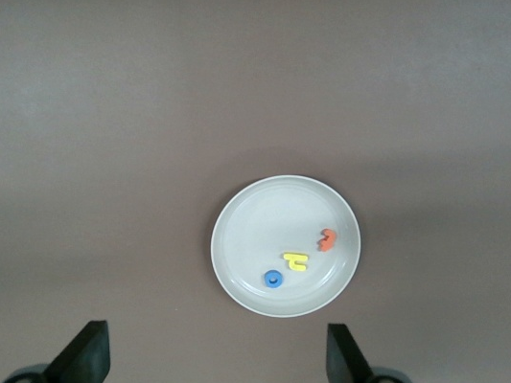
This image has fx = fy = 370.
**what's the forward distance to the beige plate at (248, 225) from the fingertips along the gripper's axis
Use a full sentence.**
Only counting the approach direction, the beige plate at (248, 225) is forward of the fingertip plane by 13.4in.

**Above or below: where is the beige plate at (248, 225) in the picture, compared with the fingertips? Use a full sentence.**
The beige plate at (248, 225) appears above the fingertips in the picture.

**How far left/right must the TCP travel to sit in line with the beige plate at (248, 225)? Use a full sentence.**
Relative to the jaws, the side-to-side position of the beige plate at (248, 225) is 0.7in right.

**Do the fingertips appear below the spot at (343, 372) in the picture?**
No.

